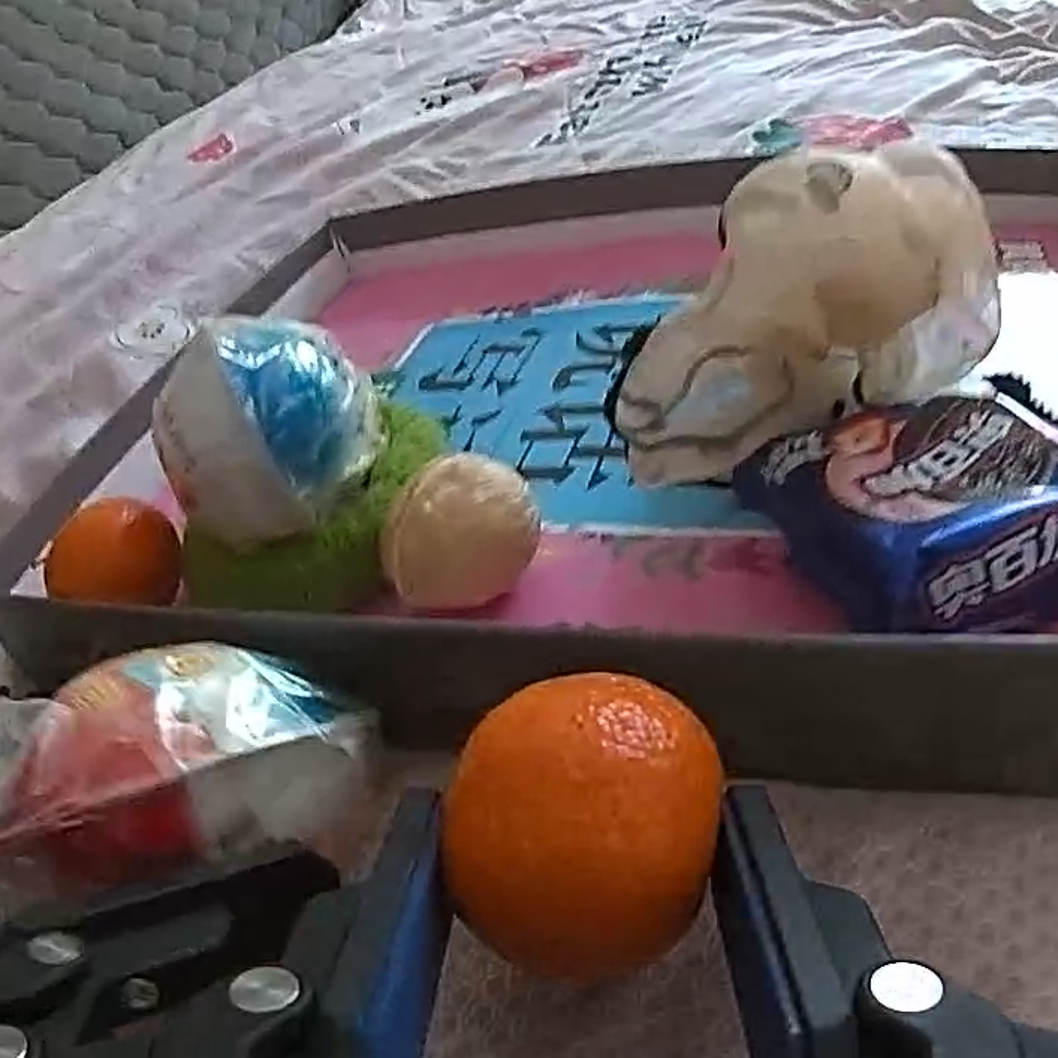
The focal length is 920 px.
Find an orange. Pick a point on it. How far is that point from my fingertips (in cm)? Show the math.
Where the fingertips would meet: at (596, 832), depth ≈ 12.9 cm
Orange: at (584, 796), depth ≈ 10.2 cm
Forward = object depth − fingertip depth = 10.2 − 12.9 = -2.7 cm
Right of the fingertips ≈ -0.2 cm
Down from the fingertips ≈ -1.2 cm
Distance = √(forward² + right² + down²) = √((-2.7)² + (-0.2)² + (-1.2)²) = 3.0 cm
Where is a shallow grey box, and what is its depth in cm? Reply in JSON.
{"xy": [850, 708], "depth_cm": 13.5}
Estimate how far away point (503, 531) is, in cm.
18.3
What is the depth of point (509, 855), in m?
0.101
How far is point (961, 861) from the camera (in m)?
0.131
